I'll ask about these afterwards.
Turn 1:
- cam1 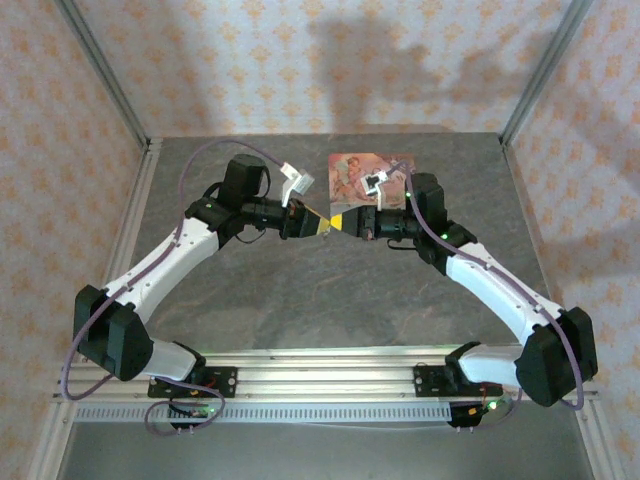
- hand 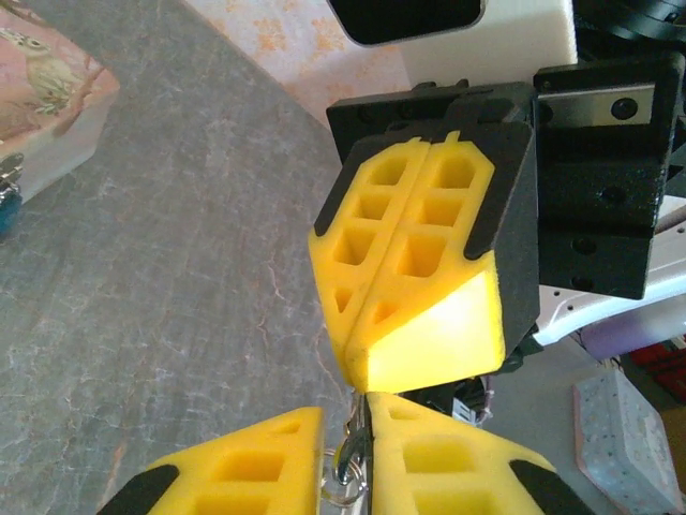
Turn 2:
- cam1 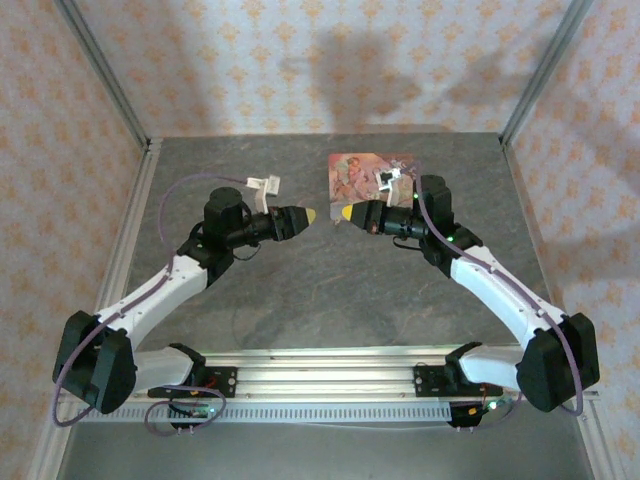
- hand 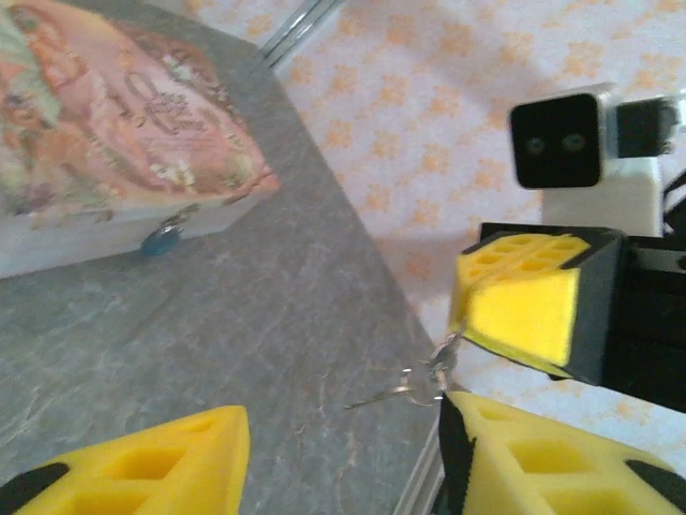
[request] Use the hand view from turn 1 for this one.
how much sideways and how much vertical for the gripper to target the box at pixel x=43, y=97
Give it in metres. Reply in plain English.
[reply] The sideways and vertical offset from the gripper's axis to the box at pixel x=43, y=97 is 0.212 m to the left and 0.046 m up.
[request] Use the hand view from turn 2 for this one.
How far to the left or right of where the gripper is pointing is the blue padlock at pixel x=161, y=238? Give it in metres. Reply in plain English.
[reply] The off-center distance of the blue padlock at pixel x=161, y=238 from the gripper centerline is 0.146 m to the left.
